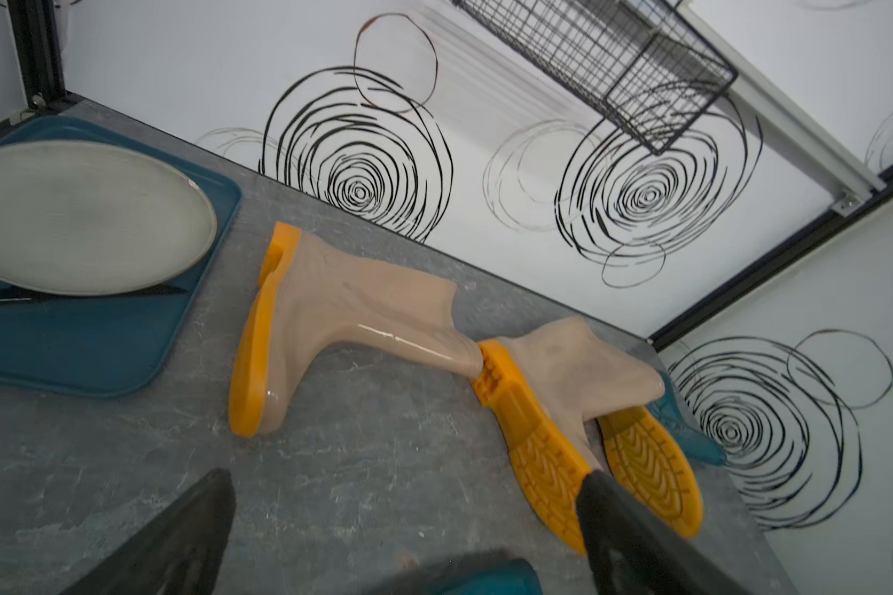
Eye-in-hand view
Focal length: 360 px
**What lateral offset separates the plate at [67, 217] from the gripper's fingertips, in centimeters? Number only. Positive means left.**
32.0

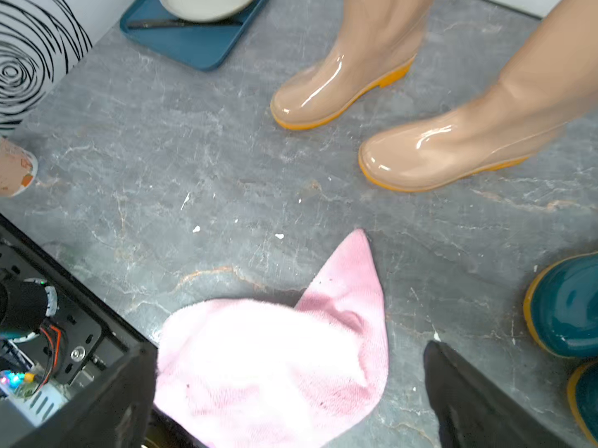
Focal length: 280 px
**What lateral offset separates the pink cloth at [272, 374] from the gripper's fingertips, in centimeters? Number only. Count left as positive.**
2.6

